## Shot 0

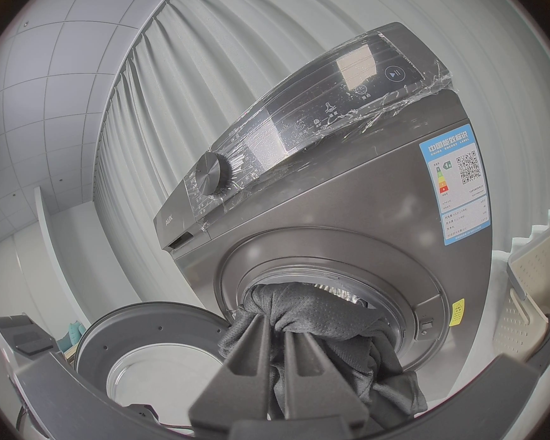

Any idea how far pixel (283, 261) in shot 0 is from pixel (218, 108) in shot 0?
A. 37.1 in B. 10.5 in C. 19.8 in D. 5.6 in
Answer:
A. 37.1 in
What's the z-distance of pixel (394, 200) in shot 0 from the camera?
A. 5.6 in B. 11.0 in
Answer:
A. 5.6 in
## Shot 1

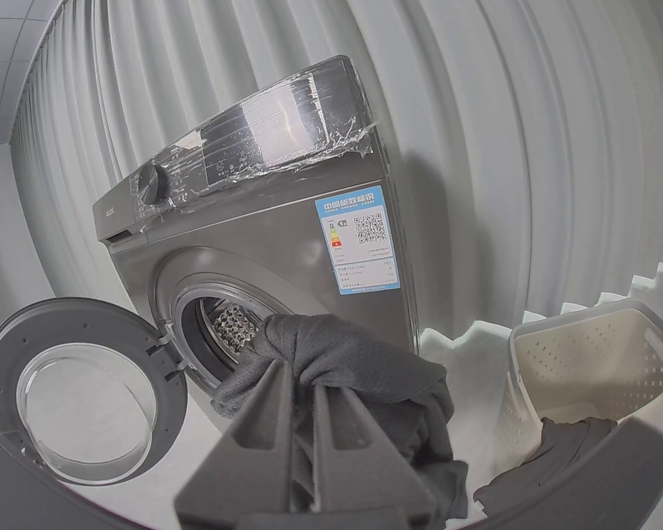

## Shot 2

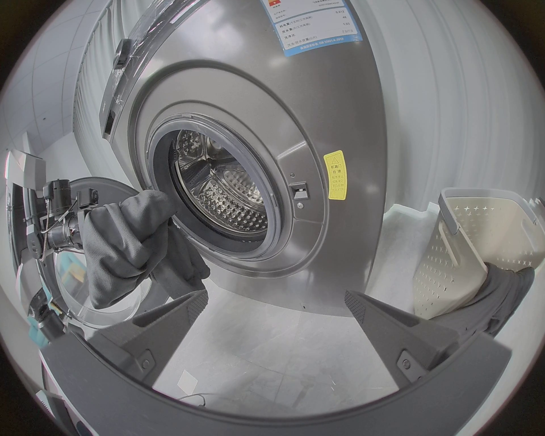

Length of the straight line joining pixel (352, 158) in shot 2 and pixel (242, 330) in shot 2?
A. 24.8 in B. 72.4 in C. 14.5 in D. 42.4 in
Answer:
A. 24.8 in
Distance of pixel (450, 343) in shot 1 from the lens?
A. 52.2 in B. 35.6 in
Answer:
B. 35.6 in
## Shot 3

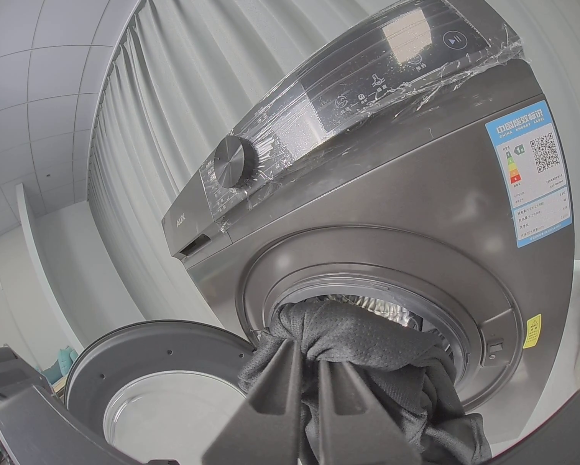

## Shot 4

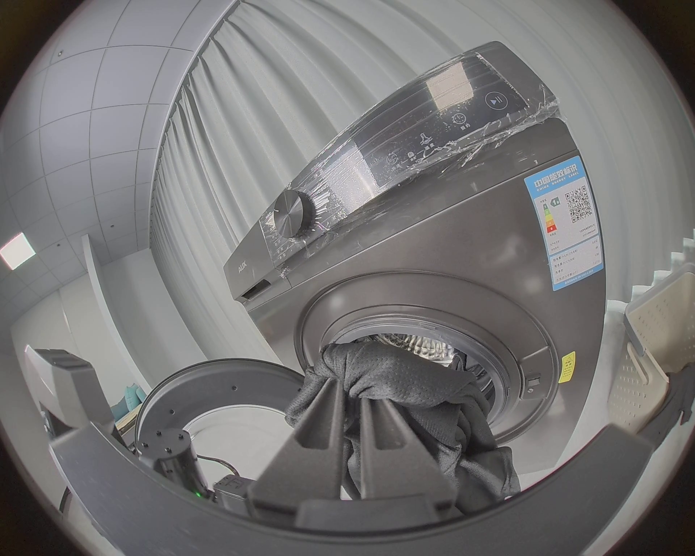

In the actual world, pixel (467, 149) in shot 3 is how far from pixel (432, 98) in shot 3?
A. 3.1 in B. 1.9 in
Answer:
B. 1.9 in
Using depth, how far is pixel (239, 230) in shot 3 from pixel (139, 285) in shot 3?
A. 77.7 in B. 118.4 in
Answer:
B. 118.4 in
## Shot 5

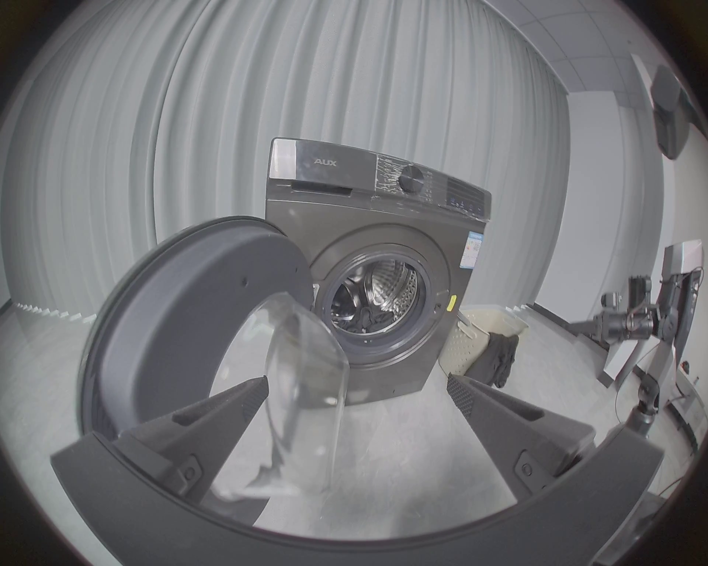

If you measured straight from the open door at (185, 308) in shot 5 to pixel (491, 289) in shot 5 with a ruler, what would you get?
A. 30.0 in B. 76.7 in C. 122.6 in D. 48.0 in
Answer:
B. 76.7 in
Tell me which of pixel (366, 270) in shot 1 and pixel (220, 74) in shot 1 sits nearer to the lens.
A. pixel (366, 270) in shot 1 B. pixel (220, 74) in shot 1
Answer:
A. pixel (366, 270) in shot 1
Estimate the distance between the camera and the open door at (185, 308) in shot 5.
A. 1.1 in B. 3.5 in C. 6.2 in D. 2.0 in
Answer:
B. 3.5 in
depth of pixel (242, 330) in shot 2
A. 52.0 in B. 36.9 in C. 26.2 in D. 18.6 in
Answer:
D. 18.6 in
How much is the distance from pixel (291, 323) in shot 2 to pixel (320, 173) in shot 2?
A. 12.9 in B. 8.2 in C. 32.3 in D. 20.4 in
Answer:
D. 20.4 in
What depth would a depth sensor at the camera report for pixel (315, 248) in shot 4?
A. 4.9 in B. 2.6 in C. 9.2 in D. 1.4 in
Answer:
C. 9.2 in
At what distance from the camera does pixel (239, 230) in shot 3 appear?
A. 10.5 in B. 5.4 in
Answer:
A. 10.5 in
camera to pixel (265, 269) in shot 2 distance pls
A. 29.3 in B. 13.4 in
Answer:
B. 13.4 in
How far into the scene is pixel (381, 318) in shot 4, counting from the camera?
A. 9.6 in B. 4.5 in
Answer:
A. 9.6 in
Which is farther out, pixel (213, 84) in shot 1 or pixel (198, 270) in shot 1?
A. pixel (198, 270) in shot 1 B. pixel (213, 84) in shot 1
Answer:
B. pixel (213, 84) in shot 1
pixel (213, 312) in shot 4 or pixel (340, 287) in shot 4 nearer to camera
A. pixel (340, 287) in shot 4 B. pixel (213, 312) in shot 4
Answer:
A. pixel (340, 287) in shot 4
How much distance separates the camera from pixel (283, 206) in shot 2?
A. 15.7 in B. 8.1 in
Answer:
B. 8.1 in
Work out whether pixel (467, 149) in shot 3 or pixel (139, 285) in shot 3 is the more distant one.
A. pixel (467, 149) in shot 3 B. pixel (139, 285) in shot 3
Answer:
B. pixel (139, 285) in shot 3
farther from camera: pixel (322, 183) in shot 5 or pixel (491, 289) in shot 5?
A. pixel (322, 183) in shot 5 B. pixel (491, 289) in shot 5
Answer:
B. pixel (491, 289) in shot 5
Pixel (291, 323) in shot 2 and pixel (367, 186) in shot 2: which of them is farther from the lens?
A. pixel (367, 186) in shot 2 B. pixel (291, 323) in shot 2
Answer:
B. pixel (291, 323) in shot 2
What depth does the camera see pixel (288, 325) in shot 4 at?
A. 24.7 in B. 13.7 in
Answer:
B. 13.7 in
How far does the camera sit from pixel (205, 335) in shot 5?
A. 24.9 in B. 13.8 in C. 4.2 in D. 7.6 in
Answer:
C. 4.2 in
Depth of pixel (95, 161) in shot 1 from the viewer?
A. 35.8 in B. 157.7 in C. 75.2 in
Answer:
A. 35.8 in
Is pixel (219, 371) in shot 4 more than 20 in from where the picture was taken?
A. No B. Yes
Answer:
A. No
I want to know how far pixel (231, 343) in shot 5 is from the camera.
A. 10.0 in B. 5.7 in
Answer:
B. 5.7 in
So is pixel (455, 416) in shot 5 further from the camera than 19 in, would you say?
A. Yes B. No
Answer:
A. Yes
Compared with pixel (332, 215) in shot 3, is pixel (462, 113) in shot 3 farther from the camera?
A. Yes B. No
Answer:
B. No
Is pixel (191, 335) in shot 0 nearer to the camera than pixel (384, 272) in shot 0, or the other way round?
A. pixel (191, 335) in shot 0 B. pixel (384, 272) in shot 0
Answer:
B. pixel (384, 272) in shot 0
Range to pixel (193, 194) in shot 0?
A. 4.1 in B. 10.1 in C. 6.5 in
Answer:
B. 10.1 in
